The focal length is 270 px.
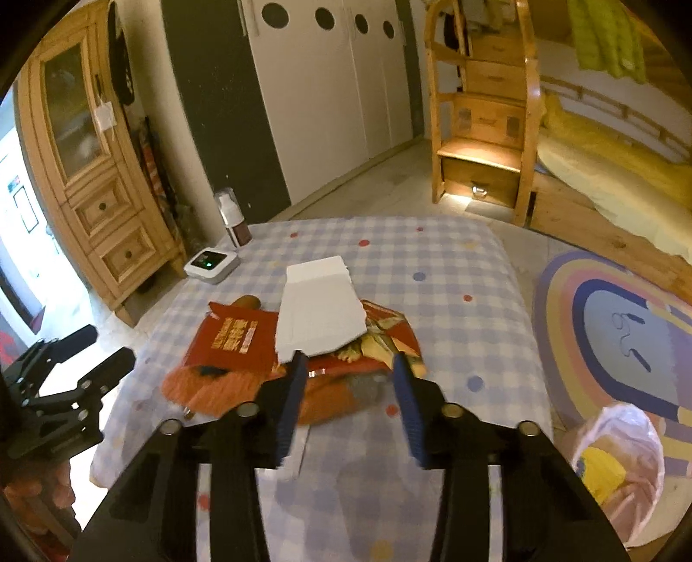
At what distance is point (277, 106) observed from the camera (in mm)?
991

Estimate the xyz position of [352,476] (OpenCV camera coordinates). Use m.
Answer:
(0.002, 0.128, 0.156)

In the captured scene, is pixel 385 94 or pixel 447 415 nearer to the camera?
pixel 447 415

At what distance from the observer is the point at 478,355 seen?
0.210 m

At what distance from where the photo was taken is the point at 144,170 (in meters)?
0.922

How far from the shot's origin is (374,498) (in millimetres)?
142

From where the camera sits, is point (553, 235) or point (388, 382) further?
point (553, 235)

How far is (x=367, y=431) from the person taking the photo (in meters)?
0.180

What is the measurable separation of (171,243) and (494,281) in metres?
1.245

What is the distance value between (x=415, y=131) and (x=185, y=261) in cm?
219.3

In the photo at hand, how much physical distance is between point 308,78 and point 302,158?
46.3 centimetres

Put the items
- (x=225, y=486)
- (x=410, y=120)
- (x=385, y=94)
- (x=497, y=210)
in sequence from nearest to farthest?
(x=225, y=486) → (x=497, y=210) → (x=385, y=94) → (x=410, y=120)

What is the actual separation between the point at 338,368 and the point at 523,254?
3.423 ft

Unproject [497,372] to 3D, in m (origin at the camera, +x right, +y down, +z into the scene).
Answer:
(0.125, 0.066, 0.196)

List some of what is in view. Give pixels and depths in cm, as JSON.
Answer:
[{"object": "red wrapper", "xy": [233, 341], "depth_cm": 21.0}]

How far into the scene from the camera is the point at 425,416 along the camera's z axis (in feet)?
0.254

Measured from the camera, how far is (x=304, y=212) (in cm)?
140.0

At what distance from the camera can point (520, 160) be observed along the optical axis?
0.973m
